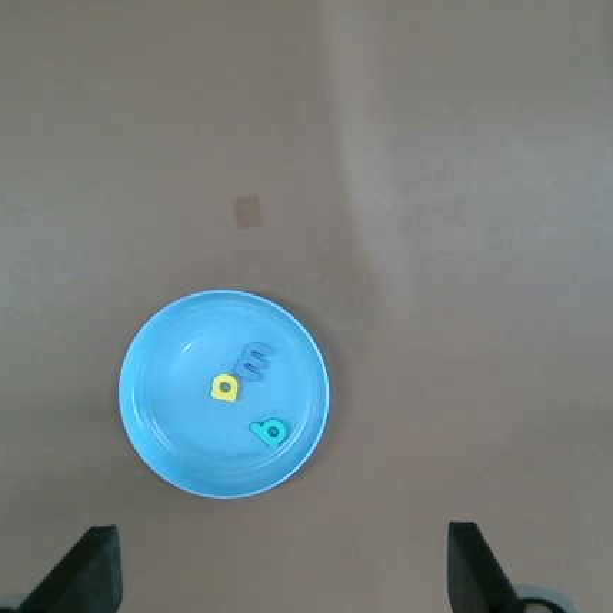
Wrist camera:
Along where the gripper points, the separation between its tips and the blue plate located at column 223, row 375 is 369 millimetres.
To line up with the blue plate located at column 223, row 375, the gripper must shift left.
